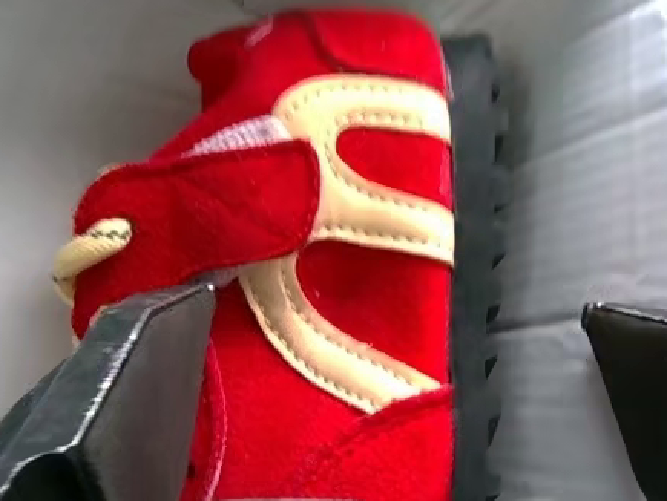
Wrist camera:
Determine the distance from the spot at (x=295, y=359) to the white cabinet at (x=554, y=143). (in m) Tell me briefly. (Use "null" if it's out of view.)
null

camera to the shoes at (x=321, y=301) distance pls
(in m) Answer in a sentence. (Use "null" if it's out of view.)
The picture puts the shoes at (x=321, y=301) at a depth of 0.108 m.

